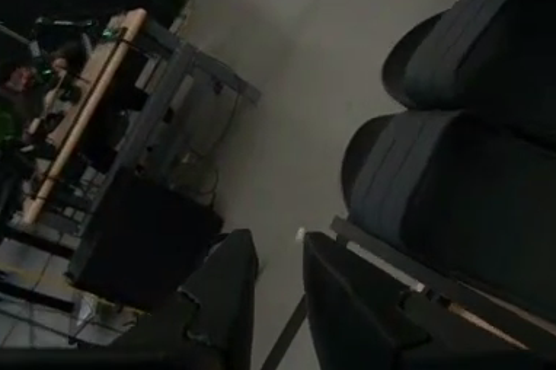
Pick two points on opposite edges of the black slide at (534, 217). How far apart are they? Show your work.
Physical size ≈ 8.3 cm
Opposite edges: (507, 301), (555, 154)
Apparent size = √((555 − 507)² + (301 − 154)²) = 155 px
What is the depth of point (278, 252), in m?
1.972
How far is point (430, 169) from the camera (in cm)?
26.8
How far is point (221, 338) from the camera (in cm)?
6.0
